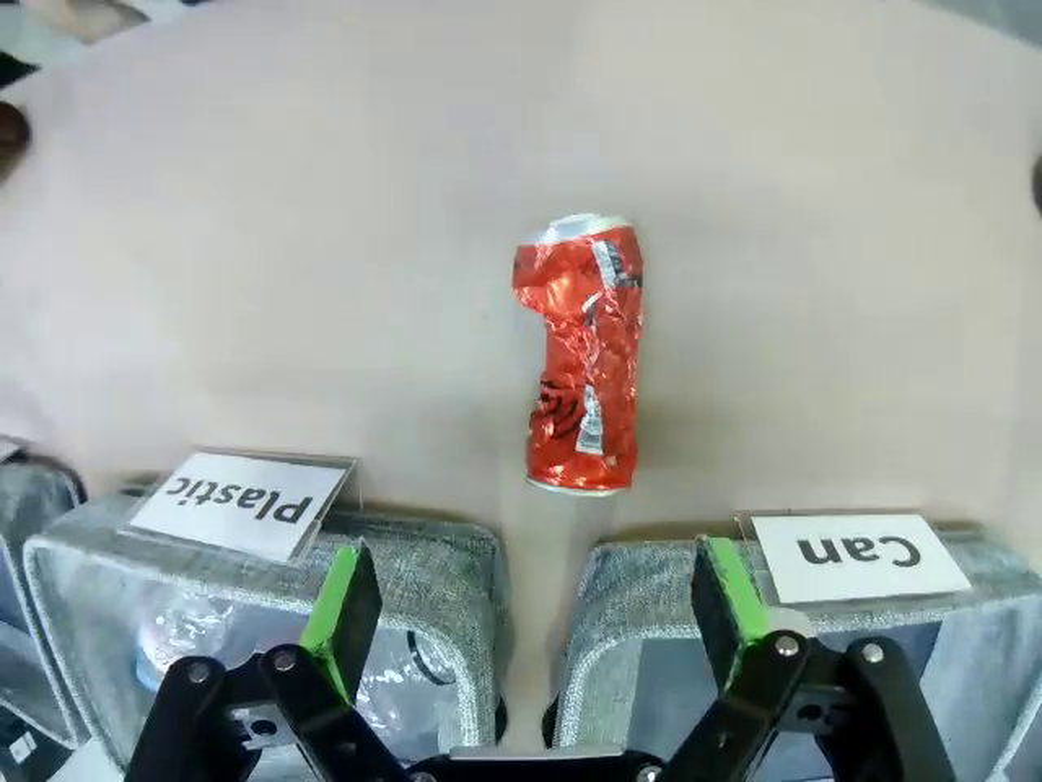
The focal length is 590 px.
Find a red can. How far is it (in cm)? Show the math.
Pixel: (580, 269)
Opposite edges: (577, 215), (577, 492)
Size in pixels = 492 - 215 = 277 px
True size ≈ 12.2 cm
Distance = focal length * true size / size in pixels = 590 * 12.2 / 277 = 26.0 cm
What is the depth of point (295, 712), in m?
0.08
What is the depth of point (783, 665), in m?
0.09
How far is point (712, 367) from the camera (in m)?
0.29
